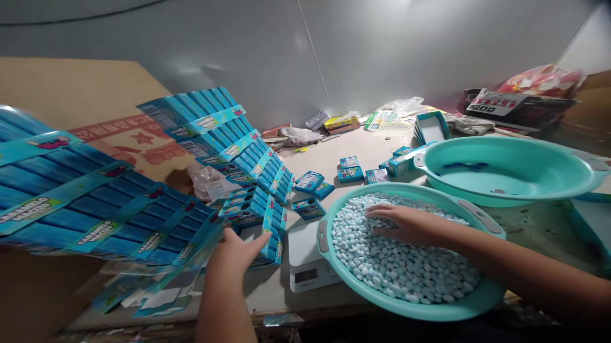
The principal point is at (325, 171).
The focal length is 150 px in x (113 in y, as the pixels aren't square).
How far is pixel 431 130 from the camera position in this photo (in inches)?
25.14

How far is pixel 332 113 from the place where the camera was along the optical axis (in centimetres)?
104.1

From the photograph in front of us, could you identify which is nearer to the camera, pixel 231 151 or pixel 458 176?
pixel 231 151

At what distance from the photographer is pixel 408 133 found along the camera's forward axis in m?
0.79

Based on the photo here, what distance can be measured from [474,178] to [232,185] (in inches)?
33.69

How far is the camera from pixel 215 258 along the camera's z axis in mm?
278

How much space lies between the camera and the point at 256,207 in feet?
1.26

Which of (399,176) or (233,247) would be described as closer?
(233,247)

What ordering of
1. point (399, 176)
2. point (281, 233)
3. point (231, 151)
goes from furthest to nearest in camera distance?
point (399, 176) > point (281, 233) > point (231, 151)

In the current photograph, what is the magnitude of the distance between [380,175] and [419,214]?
30.0 cm

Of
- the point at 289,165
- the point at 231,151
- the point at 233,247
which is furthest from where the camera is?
the point at 289,165

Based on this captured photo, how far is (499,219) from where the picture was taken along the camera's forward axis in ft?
1.17

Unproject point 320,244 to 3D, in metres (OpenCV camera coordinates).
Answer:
(-0.011, 0.204, 0.315)

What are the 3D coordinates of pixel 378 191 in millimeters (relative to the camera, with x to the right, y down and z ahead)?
(149, 73, 425)

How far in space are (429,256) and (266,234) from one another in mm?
325

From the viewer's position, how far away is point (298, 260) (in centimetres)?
36.3

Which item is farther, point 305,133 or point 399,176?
point 305,133

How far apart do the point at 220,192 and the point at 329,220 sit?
0.55 m

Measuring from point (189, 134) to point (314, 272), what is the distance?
506mm

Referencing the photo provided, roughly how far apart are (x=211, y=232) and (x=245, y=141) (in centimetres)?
41.1

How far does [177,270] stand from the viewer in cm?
41.1

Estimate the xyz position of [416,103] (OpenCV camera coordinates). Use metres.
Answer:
(0.561, -0.559, 0.929)

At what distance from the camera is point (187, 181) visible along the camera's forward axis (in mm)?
687
